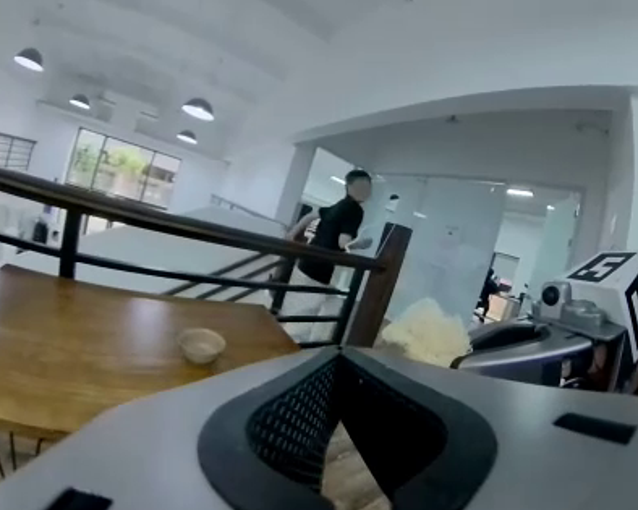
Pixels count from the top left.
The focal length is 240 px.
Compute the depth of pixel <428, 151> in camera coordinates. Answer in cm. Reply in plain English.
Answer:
Judging by eye, pixel <428, 151> is 317 centimeters from the camera.
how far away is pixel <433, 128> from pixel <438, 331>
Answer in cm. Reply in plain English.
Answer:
Pixel <433, 128> lies at a distance from pixel <438, 331> of about 331 centimeters.
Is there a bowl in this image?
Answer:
Yes.
